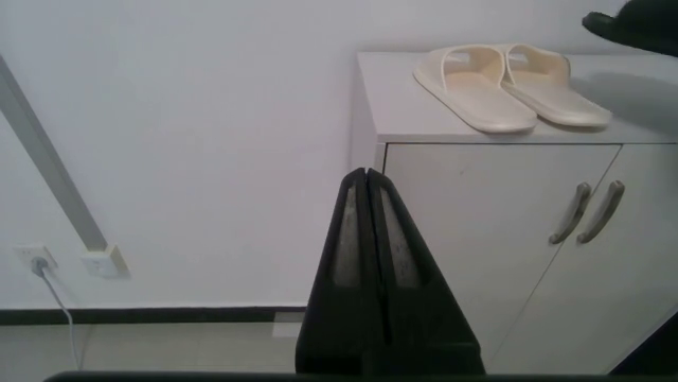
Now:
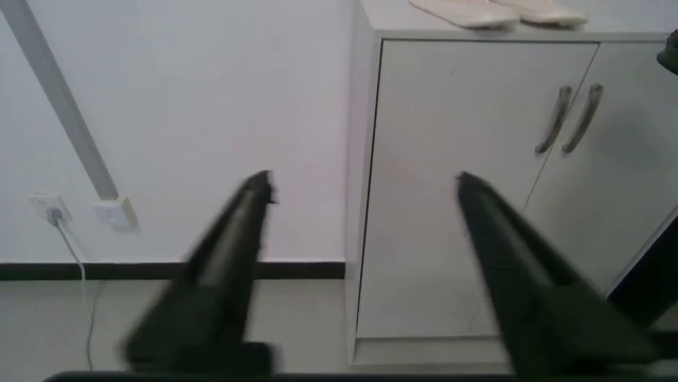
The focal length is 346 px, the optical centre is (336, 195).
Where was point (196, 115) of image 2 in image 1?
[188, 170]
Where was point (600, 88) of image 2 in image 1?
[621, 186]
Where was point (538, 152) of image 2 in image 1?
[552, 242]
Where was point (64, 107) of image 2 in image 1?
[47, 163]
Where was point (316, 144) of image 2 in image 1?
[314, 198]
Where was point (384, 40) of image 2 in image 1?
[388, 144]
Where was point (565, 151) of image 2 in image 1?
[580, 241]
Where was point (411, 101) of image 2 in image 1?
[417, 200]
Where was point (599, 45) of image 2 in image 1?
[621, 146]
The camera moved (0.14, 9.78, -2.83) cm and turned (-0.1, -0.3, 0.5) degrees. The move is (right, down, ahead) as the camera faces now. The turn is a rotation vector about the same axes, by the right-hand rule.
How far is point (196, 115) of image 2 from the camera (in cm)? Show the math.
In image 1: (188, 170)
Lens distortion: small
With the camera's turn undone = (188, 170) rotated by (0.1, 0.3, -0.5) degrees = (190, 171)
Parallax in y = 171 - 115 = 56 px
Pixels from centre = 171 - 195 = -24 px
Depth = (focal length * move down - pixels from centre * move ahead) / parallax = (346 * 9.78 - (-24) * (-2.83)) / 56 = (3383.88 - 67.92) / 56 = 3315.96 / 56 = 59.2 cm
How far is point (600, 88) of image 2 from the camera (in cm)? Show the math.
In image 1: (621, 186)
Lens distortion: small
With the camera's turn undone = (621, 186) rotated by (0.1, 0.3, -0.5) degrees = (624, 183)
Parallax in y = 183 - 88 = 95 px
Pixels from centre = 183 - 195 = -12 px
Depth = (focal length * move down - pixels from centre * move ahead) / parallax = (346 * 9.78 - (-12) * (-2.83)) / 95 = (3383.88 - 33.96) / 95 = 3349.92 / 95 = 35.3 cm
